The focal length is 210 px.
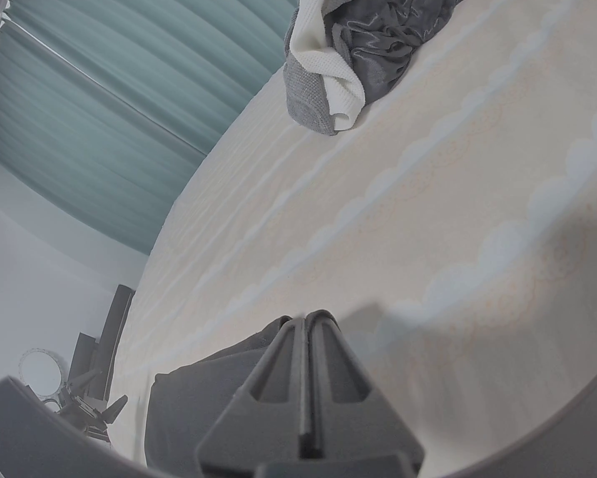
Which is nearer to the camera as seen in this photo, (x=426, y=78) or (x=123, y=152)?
(x=426, y=78)

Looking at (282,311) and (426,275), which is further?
(282,311)

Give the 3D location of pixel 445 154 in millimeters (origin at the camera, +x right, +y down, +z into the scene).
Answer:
(85, -46, 102)

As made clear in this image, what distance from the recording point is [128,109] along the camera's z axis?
1.139m

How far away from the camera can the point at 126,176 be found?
1.540m

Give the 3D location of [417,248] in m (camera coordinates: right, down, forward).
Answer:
(0.059, 0.006, 0.099)

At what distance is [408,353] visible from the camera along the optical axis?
0.274 ft

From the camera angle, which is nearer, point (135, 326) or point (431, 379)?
point (431, 379)

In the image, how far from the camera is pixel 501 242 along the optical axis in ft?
0.228

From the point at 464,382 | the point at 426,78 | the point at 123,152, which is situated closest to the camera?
the point at 464,382

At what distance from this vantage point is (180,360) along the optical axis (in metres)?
0.250

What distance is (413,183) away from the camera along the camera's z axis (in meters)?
0.113

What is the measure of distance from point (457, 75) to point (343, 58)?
0.103 meters

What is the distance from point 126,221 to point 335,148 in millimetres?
2522

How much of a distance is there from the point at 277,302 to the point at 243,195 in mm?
203

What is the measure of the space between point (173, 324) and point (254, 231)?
236 millimetres

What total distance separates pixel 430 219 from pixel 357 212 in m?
0.049

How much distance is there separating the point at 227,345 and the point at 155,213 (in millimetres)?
2199

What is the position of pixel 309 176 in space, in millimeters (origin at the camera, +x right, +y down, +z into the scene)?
(10, -59, 201)

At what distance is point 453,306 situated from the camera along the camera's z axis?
0.253ft

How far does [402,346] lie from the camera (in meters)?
0.087

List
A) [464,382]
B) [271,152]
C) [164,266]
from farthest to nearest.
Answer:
[164,266], [271,152], [464,382]

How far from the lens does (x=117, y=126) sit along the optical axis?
47.67 inches
